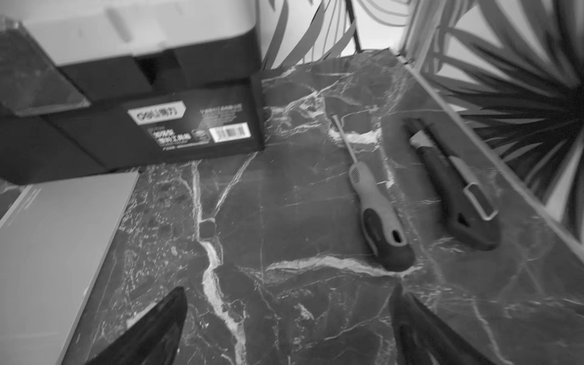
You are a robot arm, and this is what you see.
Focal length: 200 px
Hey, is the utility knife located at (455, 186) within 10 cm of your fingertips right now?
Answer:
No
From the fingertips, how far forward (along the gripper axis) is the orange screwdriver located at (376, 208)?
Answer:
8.4 cm
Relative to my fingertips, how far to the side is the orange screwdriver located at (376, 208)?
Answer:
7.5 cm to the right
